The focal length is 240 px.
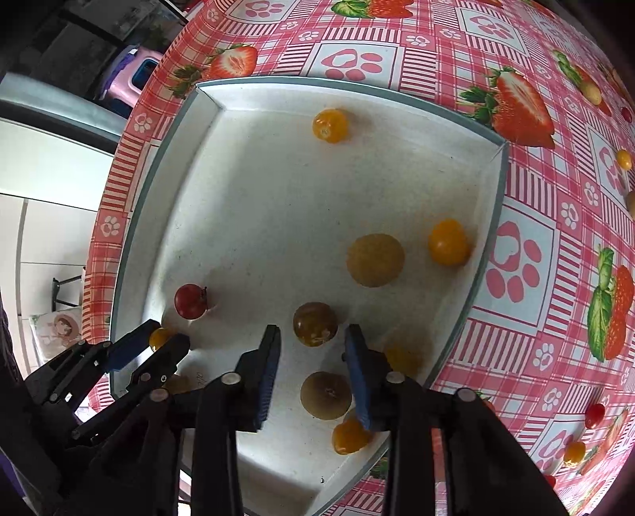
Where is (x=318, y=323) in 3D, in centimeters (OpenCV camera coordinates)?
(0.3, 2.6, 11.8)

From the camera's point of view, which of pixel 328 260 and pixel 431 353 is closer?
pixel 431 353

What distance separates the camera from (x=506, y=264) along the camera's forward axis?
105 millimetres

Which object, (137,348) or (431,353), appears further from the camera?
(137,348)

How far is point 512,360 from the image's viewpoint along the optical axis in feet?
0.332

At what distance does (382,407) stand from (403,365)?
0.043 meters

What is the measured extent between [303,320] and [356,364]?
0.124ft

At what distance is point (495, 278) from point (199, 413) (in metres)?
0.149

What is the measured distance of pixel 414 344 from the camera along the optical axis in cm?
11.9

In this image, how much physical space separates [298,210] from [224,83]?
0.111m

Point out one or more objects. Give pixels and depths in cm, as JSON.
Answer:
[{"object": "tablecloth", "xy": [515, 254], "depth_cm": 10.3}, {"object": "tray", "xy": [246, 206], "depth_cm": 14.9}, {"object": "dark brownish tomato", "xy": [315, 324], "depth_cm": 11.8}]

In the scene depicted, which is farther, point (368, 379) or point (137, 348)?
point (137, 348)

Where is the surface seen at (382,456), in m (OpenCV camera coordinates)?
(0.046, 0.120, 0.120)

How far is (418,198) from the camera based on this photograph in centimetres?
12.0

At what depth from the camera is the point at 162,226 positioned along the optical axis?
0.556 feet

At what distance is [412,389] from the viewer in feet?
0.232

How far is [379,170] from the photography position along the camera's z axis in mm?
126

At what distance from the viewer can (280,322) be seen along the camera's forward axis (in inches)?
5.50
